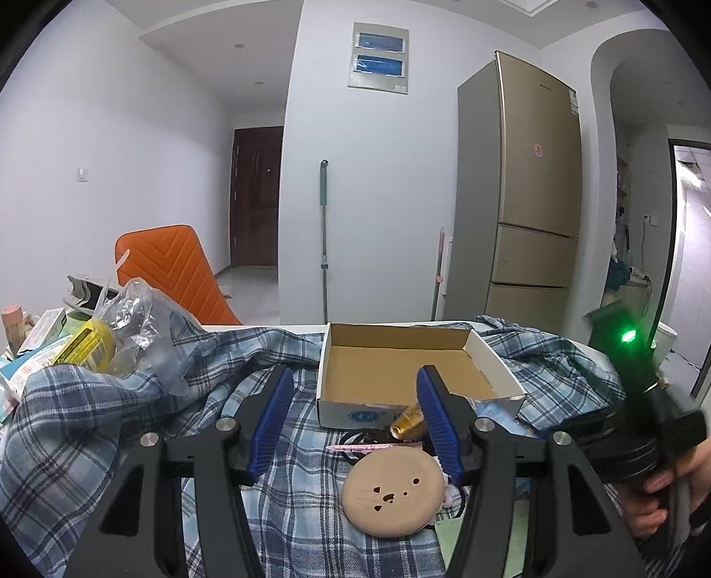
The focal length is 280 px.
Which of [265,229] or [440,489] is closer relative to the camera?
[440,489]

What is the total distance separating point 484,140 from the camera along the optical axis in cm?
103.2

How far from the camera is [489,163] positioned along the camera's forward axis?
3.353 feet

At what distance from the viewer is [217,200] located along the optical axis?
3285 millimetres

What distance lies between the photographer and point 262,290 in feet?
10.26

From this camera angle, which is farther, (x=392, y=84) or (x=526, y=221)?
(x=392, y=84)

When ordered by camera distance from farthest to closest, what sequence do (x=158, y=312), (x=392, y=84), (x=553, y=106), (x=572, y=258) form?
(x=392, y=84) → (x=572, y=258) → (x=553, y=106) → (x=158, y=312)

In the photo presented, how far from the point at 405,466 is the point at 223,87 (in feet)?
12.23

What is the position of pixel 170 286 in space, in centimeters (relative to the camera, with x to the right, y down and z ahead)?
(-58.6, -1.3, 72.9)

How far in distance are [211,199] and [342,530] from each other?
3737 millimetres

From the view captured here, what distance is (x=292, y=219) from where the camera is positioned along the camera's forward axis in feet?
4.53

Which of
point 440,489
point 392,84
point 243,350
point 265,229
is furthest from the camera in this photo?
point 265,229

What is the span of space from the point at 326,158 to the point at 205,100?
2.45 metres

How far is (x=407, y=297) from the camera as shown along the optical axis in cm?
156.0

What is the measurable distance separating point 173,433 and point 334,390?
0.20 metres

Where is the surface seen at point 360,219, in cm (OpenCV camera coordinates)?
(2.5, -36.3, 141.9)

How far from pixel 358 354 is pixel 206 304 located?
694mm

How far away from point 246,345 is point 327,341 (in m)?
0.11

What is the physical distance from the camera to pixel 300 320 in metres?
1.54

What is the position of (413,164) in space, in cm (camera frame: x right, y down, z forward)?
(31.1, -67.3, 135.6)

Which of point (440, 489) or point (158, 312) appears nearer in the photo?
point (440, 489)

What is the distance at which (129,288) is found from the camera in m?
0.23

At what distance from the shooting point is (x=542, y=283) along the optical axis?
1.07 m
